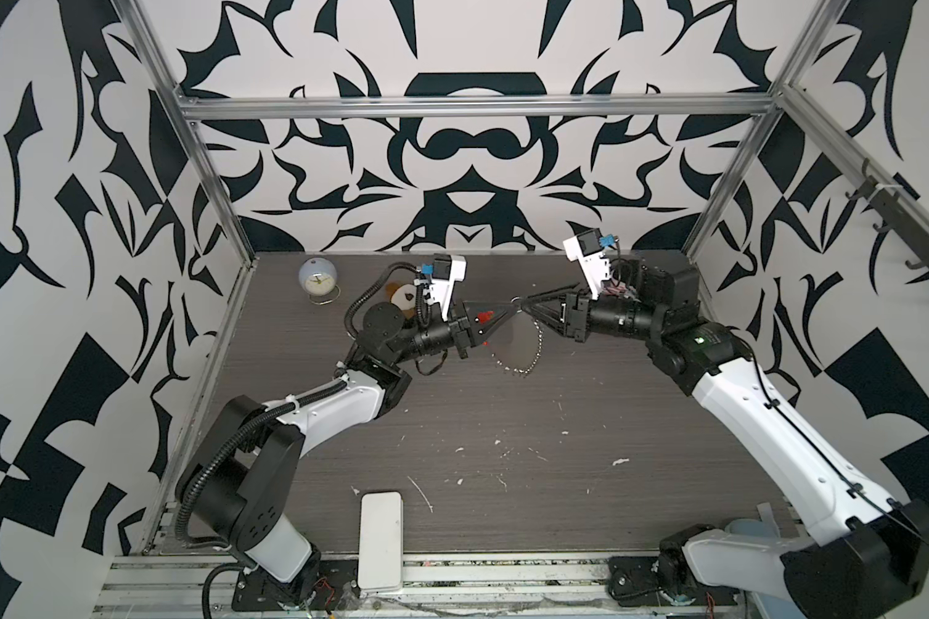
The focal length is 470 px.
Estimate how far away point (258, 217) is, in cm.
119.3
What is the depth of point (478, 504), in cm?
84.3
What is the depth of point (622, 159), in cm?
108.5
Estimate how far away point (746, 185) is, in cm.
107.2
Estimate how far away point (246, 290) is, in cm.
120.5
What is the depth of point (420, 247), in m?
1.277
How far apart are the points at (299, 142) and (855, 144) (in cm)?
104.5
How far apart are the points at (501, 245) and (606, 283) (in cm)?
65.6
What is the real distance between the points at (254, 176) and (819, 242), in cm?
118.0
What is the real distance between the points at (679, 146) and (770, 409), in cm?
76.1
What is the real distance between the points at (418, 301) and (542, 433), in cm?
43.9
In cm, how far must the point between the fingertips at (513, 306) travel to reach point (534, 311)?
4.1
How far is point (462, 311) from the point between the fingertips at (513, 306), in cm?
8.9
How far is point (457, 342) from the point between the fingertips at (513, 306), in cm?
10.9
